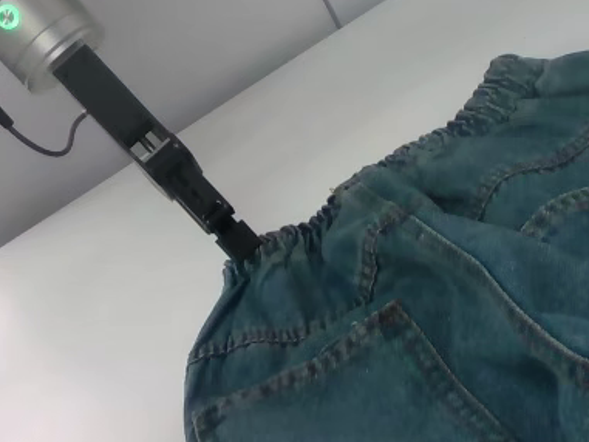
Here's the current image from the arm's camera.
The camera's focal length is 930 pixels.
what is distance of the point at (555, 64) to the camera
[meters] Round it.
About 0.53 m from the camera.
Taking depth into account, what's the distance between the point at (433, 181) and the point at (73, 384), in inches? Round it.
That's roughly 10 in.
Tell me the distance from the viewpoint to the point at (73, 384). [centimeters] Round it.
About 57 cm.
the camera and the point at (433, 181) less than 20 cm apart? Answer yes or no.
no
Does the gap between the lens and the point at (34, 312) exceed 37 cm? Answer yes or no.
yes
